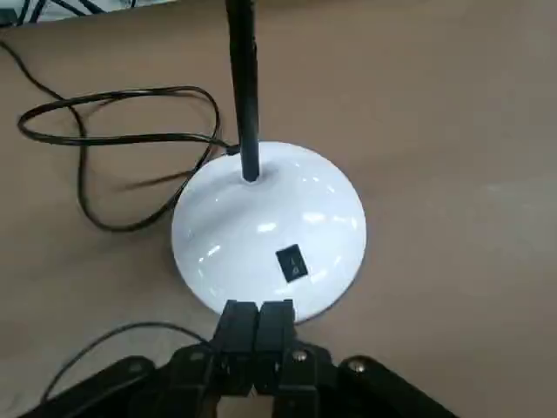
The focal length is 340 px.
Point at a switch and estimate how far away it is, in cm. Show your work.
Pixel: (291, 264)
Endpoints: (286, 248), (297, 278)
Span in pixels = sqrt((297 - 286)^2 + (278 - 248)^2) = 32 px
True span ≈ 2.1 cm
Depth = focal length * true span / span in pixels = 340 * 2.1 / 32 = 22.3 cm
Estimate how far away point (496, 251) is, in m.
0.25
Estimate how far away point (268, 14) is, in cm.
33.4
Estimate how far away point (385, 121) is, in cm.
28.9
